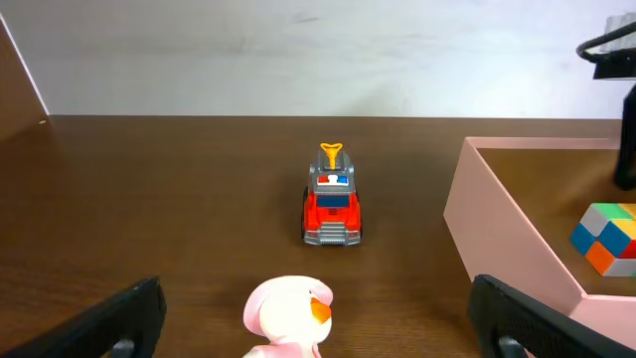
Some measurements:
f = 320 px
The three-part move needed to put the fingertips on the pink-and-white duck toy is 2.0 cm to the left, 11.3 cm down and 9.4 cm forward.
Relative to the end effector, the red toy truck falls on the right.
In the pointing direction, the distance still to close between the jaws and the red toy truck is 20.7 cm.
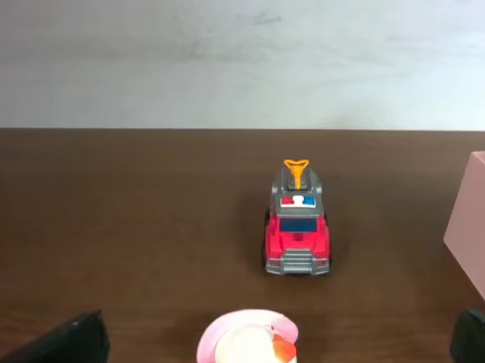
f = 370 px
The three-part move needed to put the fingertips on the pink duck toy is 2.1 cm to the left, 11.2 cm down and 9.5 cm forward.
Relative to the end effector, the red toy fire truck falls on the right.
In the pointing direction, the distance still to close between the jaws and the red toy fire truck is 20.7 cm.
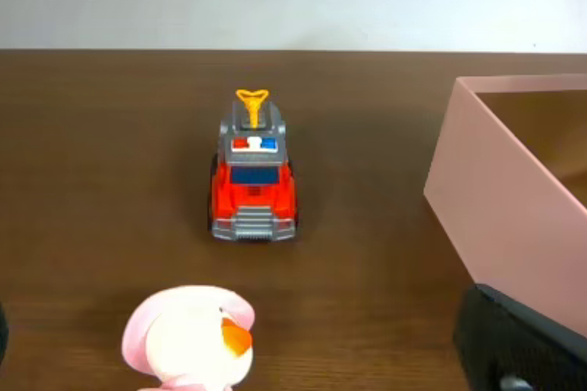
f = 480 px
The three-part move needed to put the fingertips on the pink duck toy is 2.0 cm to the left, 11.6 cm down and 9.1 cm forward.
